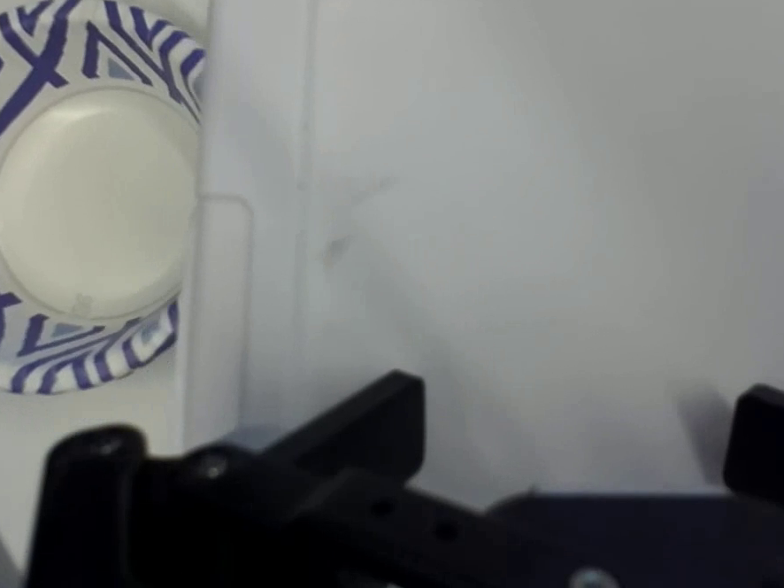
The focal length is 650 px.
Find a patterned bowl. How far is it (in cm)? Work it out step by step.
Pixel: (11, 307)
Edges: (15, 391), (48, 0)
Apparent size = sqrt((48 - 15)**2 + (391 - 0)**2) = 392 px
True size ~ 14.6 cm
Depth = focal length * true size / apparent size = 650 * 14.6 / 392 = 24.2 cm
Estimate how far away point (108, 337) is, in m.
0.247
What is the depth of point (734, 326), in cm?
15.1
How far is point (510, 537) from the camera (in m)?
0.078
